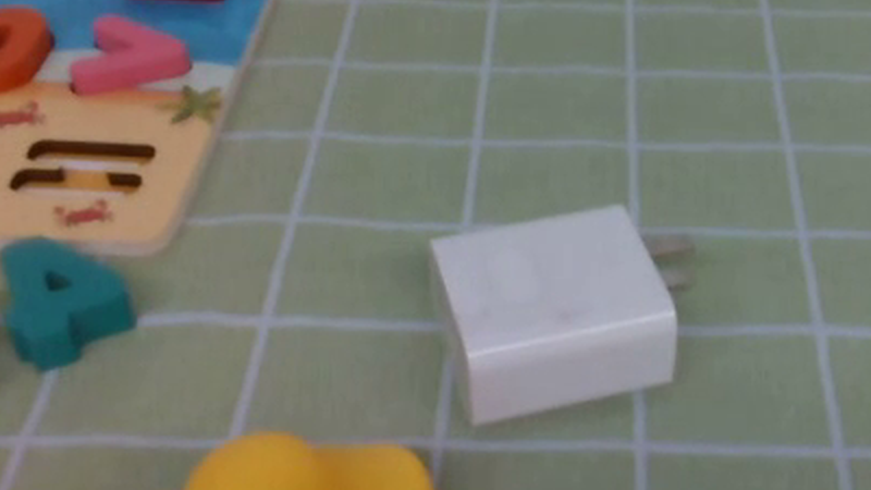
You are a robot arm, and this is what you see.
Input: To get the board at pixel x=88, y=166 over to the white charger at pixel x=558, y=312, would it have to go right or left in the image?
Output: Right.
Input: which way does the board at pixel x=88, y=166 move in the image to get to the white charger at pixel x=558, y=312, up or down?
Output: Down.
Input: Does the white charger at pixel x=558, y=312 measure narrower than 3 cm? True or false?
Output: False.
